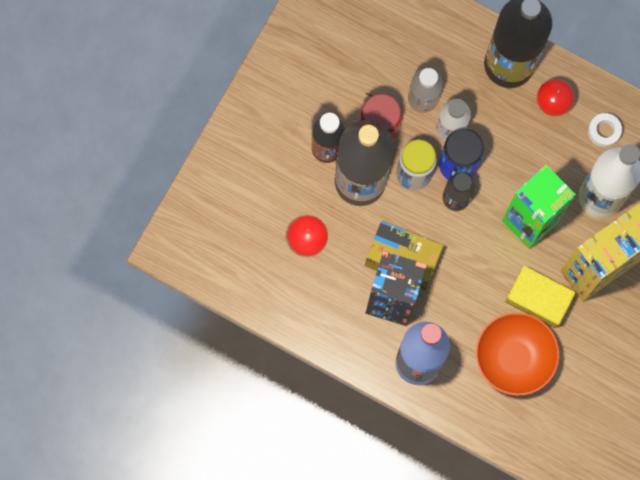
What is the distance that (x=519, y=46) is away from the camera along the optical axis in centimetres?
339.6

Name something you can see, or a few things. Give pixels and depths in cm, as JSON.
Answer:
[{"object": "bottle", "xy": [425, 90], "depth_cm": 351.1}, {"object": "jar", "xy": [416, 165], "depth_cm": 346.4}]

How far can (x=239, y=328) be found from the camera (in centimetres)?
414.0

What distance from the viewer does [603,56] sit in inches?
168.15

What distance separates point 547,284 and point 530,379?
16.0cm

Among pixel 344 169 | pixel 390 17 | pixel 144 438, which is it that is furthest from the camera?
pixel 144 438

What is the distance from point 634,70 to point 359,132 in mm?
1154

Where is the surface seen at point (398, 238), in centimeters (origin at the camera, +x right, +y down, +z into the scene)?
(13.0, -0.2, 349.1)

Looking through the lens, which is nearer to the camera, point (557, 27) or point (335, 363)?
point (335, 363)

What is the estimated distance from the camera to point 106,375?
161.99 inches

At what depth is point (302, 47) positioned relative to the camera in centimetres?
363.2

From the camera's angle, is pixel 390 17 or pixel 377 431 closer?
pixel 390 17

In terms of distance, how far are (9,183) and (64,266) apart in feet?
0.662

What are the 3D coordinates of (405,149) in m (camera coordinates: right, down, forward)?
(0.140, -0.149, 3.469)

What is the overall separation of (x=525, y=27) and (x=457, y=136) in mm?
228

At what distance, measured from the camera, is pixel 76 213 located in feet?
13.712

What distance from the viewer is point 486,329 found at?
3497mm

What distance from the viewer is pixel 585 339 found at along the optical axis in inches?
139.30
